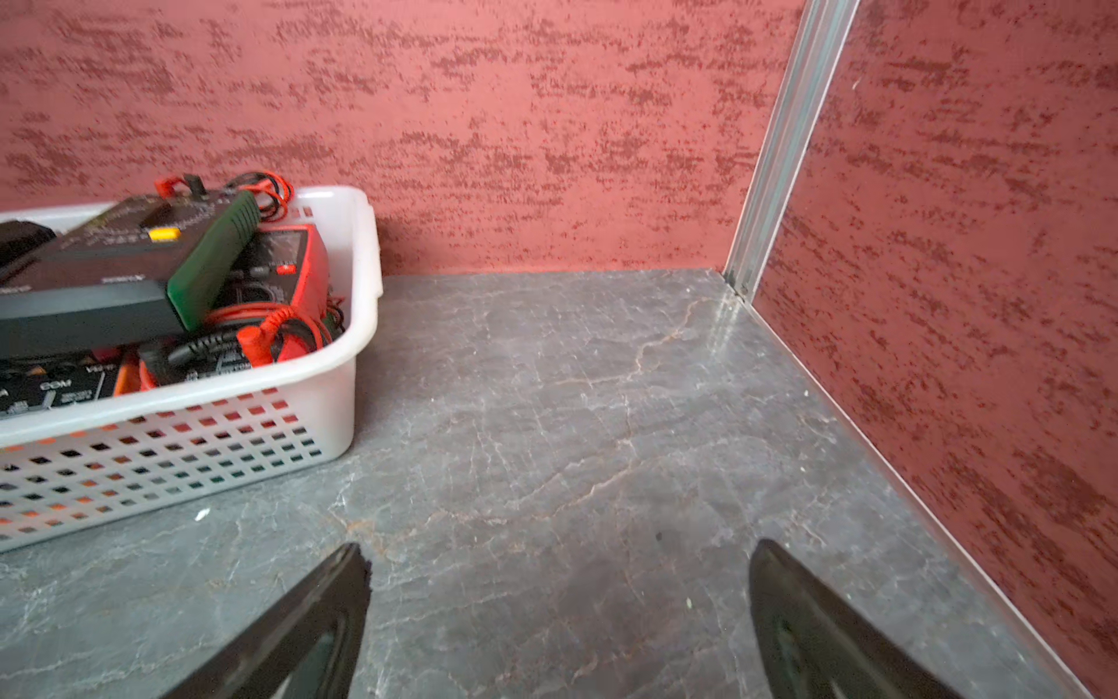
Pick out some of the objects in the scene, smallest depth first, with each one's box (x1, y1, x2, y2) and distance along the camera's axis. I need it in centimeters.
- white plastic basket: [0, 186, 383, 552], 19.6 cm
- red black multimeter: [141, 224, 329, 390], 28.1 cm

